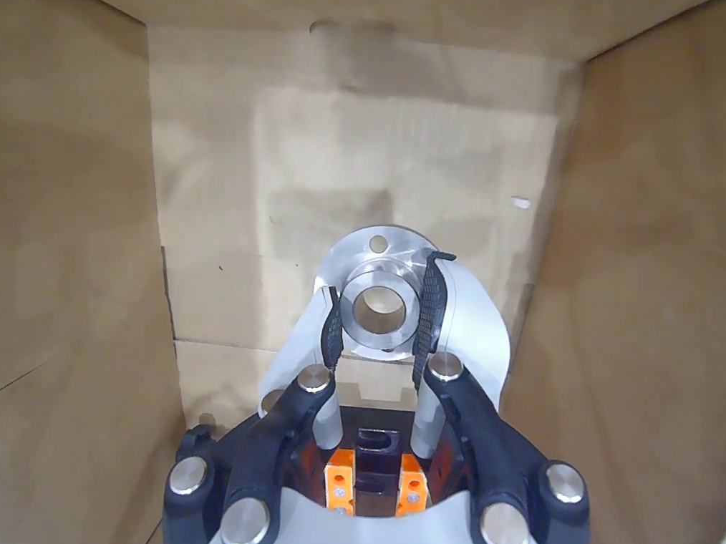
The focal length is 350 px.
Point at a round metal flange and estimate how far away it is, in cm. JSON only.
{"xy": [376, 255], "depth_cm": 12.5}
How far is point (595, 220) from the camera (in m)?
0.144
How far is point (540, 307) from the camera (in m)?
0.190
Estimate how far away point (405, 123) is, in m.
0.175
